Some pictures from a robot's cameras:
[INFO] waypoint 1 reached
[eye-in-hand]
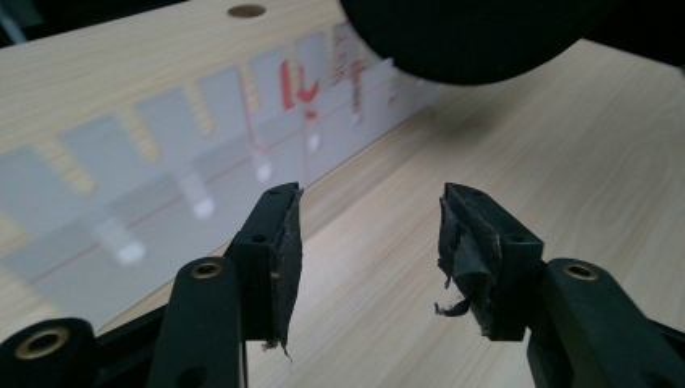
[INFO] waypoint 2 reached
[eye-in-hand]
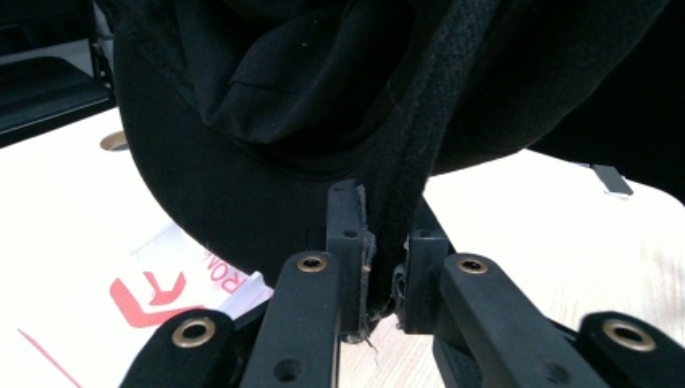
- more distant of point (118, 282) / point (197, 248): Point (197, 248).
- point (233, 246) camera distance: 17.4 cm.
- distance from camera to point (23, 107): 88.5 cm.
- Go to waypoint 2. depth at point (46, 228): 27.8 cm.
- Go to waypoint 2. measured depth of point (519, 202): 32.4 cm.
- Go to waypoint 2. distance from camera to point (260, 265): 16.7 cm.
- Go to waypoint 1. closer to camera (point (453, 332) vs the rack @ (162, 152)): Point (453, 332).
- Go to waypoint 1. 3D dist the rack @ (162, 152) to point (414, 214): 16.2 cm.
